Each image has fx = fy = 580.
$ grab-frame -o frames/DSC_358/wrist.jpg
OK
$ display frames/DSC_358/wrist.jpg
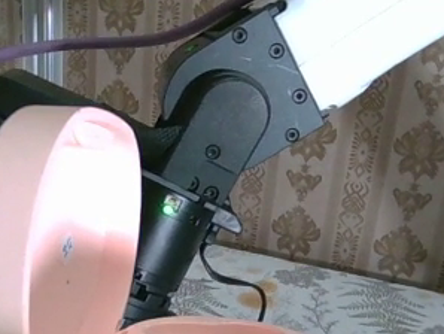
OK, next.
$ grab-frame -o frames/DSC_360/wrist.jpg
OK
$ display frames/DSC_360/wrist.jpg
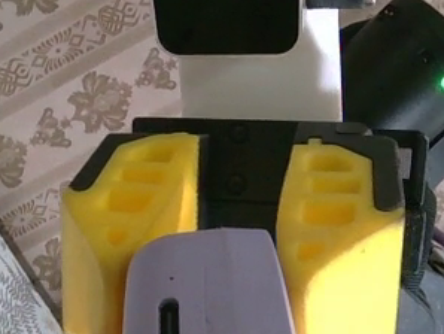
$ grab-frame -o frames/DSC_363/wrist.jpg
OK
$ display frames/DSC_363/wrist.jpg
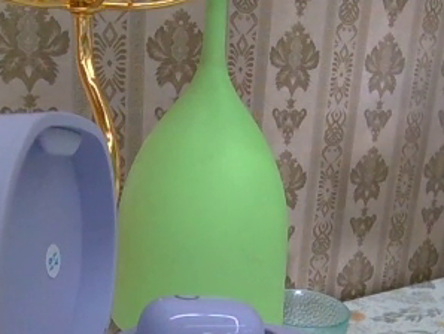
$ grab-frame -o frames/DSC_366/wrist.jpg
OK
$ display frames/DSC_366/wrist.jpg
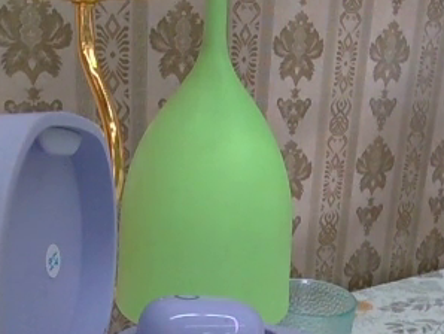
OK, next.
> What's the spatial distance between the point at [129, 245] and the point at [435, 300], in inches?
22.8
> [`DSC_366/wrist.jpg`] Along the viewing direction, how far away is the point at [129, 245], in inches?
9.9
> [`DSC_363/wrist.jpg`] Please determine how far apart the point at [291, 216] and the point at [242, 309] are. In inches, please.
23.4
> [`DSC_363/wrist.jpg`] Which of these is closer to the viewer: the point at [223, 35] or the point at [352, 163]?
point at [223, 35]
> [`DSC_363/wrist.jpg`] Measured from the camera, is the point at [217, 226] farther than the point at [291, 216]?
No
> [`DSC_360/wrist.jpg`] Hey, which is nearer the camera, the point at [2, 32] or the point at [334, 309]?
point at [334, 309]
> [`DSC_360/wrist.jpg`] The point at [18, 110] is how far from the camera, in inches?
25.6
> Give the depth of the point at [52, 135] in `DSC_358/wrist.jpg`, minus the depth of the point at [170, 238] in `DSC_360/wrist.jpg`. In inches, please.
-1.0
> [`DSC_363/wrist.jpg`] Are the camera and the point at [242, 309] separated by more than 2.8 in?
Yes
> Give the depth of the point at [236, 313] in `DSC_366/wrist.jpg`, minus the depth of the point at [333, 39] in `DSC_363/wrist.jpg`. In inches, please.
-22.6
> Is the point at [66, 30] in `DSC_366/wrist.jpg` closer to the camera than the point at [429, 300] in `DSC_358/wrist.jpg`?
Yes
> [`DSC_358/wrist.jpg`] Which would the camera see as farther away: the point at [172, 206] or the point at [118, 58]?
point at [118, 58]
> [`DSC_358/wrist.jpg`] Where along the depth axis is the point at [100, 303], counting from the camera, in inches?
3.6
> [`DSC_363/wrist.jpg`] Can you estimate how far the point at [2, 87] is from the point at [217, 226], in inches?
12.4
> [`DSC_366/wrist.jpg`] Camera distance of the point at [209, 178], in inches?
9.3
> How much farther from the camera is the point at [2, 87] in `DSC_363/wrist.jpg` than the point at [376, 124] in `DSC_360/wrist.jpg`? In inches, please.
9.5
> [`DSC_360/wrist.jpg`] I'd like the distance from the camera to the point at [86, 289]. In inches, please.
4.4
